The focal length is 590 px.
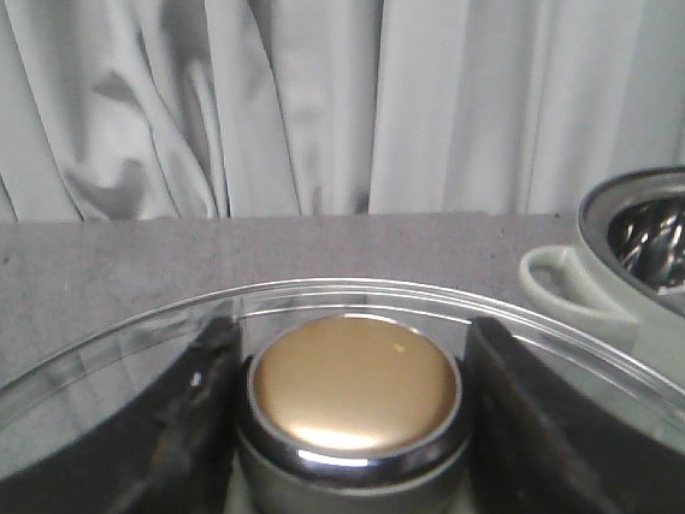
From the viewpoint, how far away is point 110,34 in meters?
0.593

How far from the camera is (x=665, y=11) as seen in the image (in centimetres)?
54.1

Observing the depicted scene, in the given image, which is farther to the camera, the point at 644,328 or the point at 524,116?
the point at 524,116

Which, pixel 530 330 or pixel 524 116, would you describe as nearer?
pixel 530 330

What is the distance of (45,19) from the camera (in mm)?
554

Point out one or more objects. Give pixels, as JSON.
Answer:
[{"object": "glass lid", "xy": [328, 295]}]

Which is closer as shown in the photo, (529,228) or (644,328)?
(644,328)

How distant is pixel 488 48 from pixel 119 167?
1.289 feet

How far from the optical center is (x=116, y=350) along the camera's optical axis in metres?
0.212

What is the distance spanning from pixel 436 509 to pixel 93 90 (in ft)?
2.052

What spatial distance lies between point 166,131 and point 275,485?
0.572 meters

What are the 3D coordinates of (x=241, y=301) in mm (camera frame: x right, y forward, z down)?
(-40, 239, 18)

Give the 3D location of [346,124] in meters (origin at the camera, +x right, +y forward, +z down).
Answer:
(0.004, 0.613, -0.139)

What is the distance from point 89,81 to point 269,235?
0.244 meters

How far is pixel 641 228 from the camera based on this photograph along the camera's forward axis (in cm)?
38.9

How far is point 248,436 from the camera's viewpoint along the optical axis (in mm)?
97

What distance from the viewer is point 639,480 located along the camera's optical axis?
0.201 feet

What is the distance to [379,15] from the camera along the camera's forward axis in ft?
1.870
